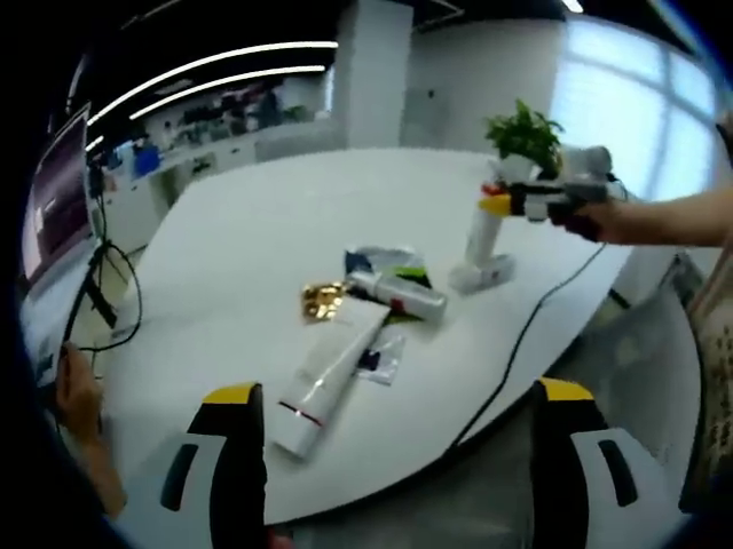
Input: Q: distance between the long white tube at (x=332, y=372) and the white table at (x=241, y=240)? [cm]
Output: That's roughly 34.5 cm.
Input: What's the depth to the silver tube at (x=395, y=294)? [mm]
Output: About 280 mm.
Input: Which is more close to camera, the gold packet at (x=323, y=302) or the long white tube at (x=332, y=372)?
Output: The long white tube is closest.
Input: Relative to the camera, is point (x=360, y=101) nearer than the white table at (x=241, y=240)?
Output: No
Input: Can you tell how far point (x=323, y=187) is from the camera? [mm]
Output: Approximately 623 mm.
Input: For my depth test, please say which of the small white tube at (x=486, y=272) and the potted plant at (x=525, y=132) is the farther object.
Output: The potted plant is more distant.
